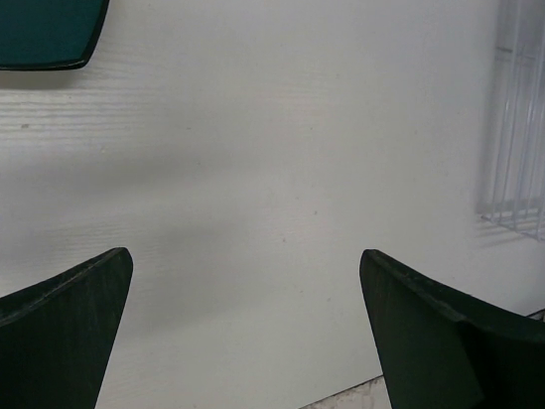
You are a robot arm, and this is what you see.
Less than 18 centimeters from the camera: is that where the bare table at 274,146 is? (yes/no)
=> No.
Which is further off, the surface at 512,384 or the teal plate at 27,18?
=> teal plate at 27,18
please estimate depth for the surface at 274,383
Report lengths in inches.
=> 13.9
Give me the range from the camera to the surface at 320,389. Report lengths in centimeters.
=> 38.3
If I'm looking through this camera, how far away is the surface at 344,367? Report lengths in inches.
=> 15.6
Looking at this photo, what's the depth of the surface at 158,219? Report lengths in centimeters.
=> 27.6
